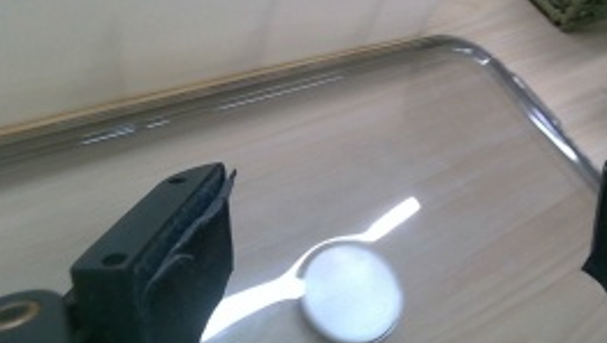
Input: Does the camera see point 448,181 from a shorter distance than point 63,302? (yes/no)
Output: no
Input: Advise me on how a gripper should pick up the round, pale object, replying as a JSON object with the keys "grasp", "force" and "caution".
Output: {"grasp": "close the jaws on opposite sides of its rim", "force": "gentle but firm", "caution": "avoid scraping the jaws on the clear surface beneath it"}
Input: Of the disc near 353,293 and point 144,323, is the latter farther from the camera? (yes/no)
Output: no
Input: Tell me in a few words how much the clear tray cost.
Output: Can't tell from the photo.
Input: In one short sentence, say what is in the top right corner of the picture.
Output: It is part of a dark, greenish-brown object with a woven look, probably a basket.
